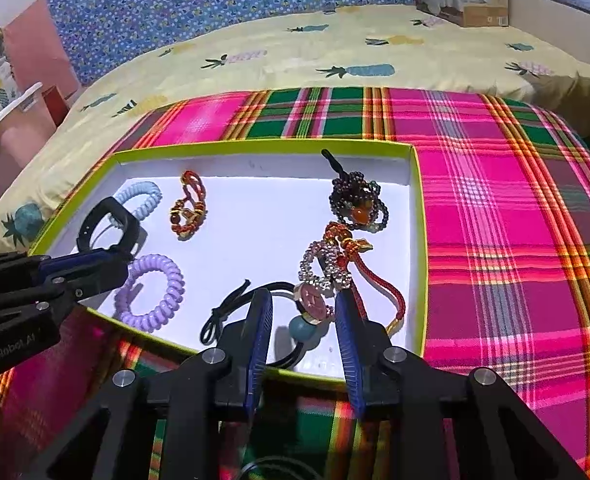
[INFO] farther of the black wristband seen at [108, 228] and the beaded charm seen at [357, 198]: The black wristband
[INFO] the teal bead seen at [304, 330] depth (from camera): 13 centimeters
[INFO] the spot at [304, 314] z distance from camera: 14 centimeters
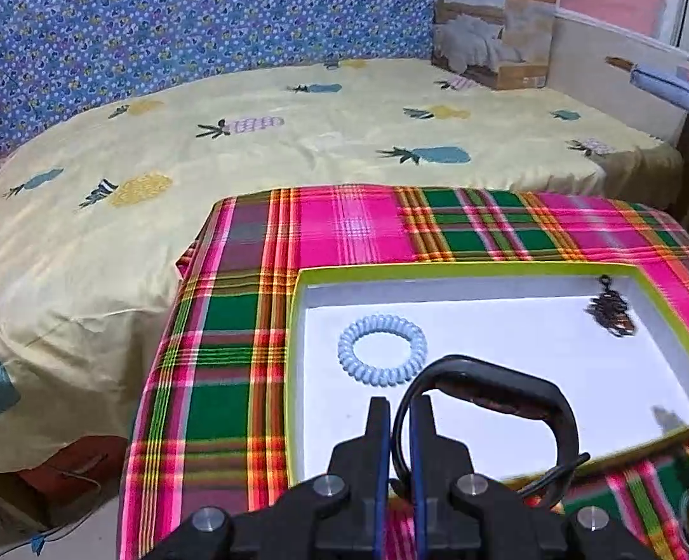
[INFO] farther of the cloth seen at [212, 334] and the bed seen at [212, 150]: The bed
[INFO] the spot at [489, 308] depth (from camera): 27 centimeters
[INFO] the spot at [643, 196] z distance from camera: 79 centimeters
